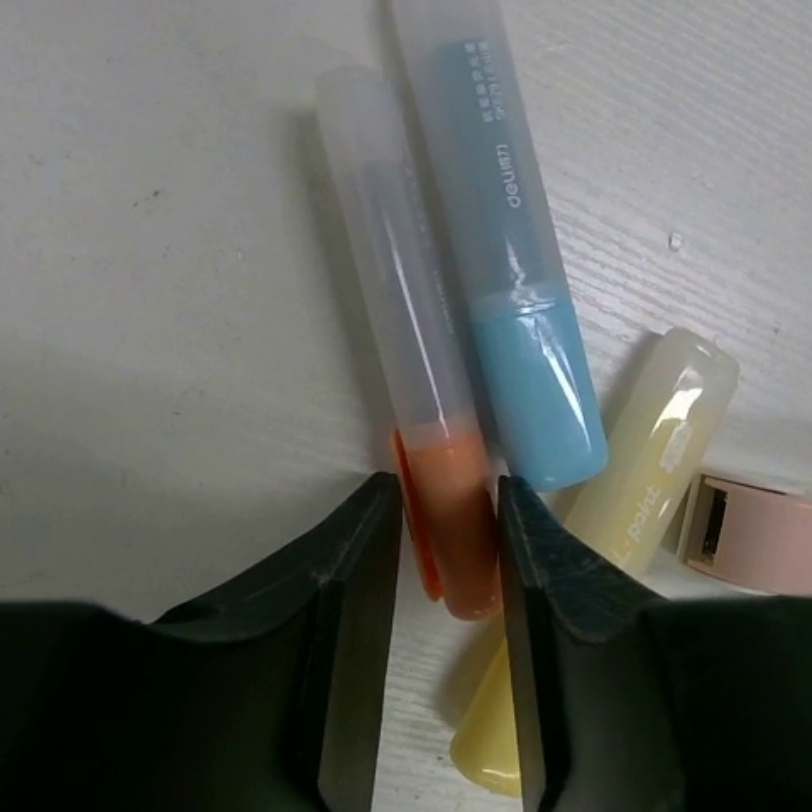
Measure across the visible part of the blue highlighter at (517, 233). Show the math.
True size ≈ 2.4 cm
Opposite edges: (453, 250), (552, 225)
Size in pixels = √((552 - 453)² + (250 - 225)²) = 102 px
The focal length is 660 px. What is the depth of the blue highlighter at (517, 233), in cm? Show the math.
Depth = focal length · true size / size in pixels = 660 · 2.4 / 102 = 15.5 cm
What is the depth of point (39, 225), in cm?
13.5
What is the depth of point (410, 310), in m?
0.14
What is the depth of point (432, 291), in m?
0.14
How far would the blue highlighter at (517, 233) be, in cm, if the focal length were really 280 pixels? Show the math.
Depth = focal length · true size / size in pixels = 280 · 2.4 / 102 = 6.6 cm
